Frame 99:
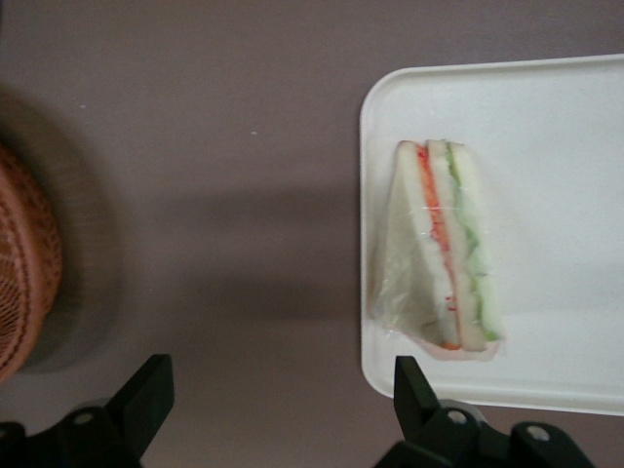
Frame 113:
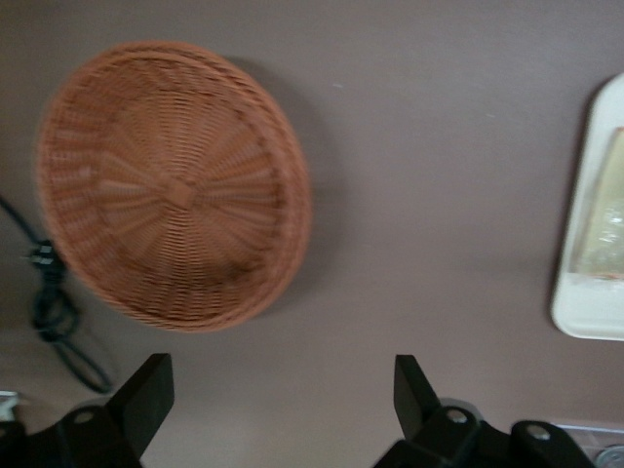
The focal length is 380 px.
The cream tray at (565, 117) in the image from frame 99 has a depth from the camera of 259 mm.
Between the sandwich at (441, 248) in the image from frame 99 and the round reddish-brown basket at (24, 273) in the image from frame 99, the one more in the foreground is the sandwich.
